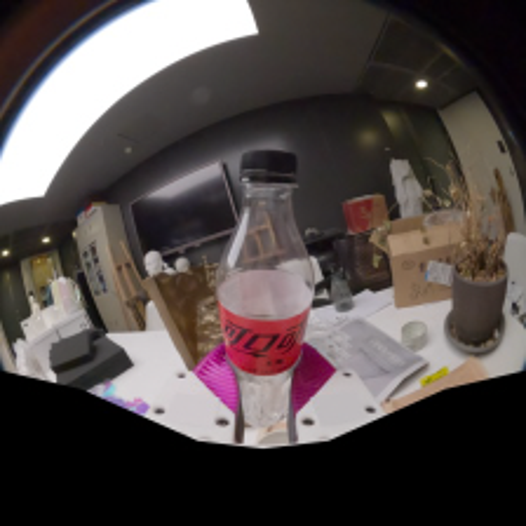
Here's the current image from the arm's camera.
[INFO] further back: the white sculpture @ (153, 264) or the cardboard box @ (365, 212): the white sculpture
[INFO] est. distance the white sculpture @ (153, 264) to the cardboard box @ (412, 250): 2525 millimeters
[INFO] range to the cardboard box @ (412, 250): 580 millimeters
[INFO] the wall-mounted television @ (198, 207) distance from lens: 2297 millimeters
